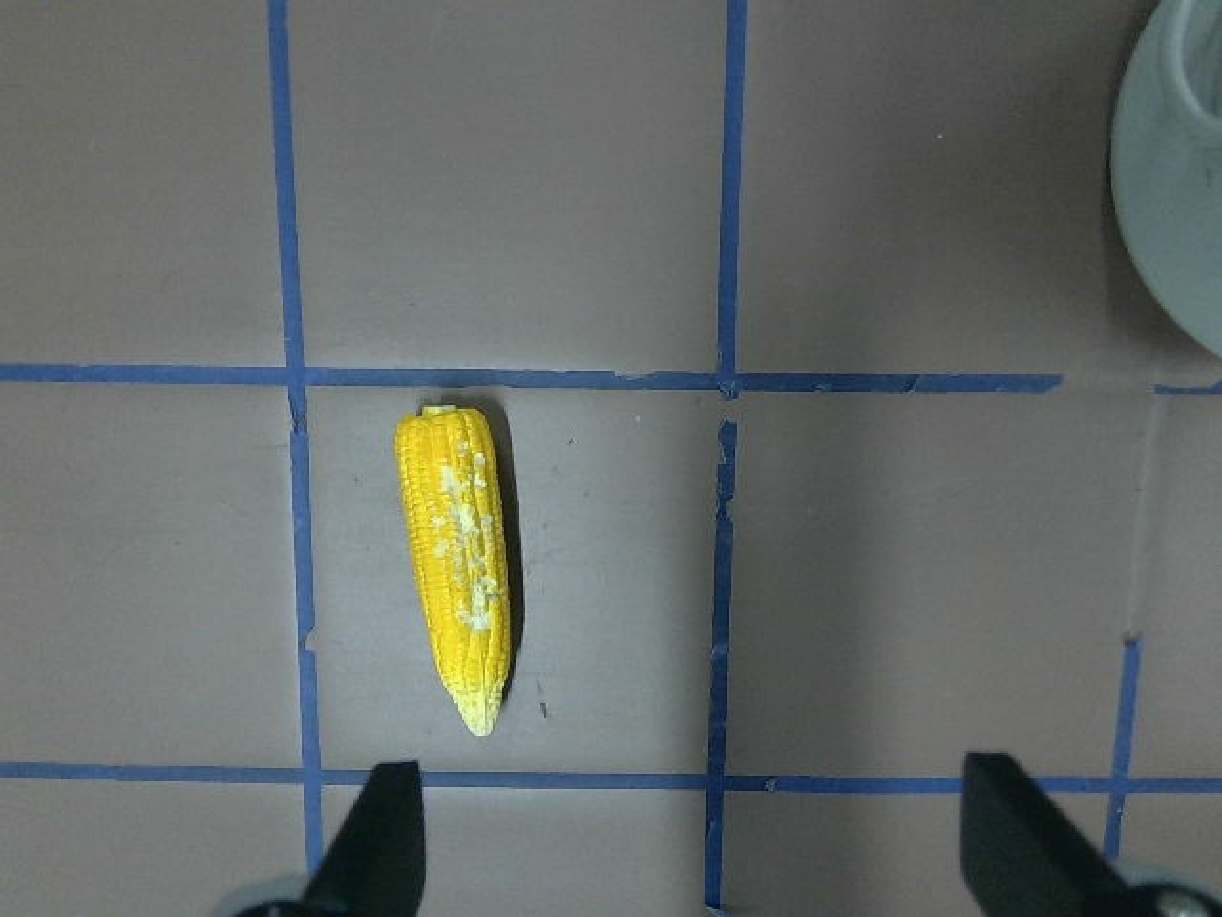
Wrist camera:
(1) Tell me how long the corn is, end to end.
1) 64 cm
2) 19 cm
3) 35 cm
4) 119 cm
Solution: 2) 19 cm
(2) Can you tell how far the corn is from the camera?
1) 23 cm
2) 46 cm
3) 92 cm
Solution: 2) 46 cm
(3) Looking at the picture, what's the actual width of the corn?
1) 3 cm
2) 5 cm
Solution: 2) 5 cm
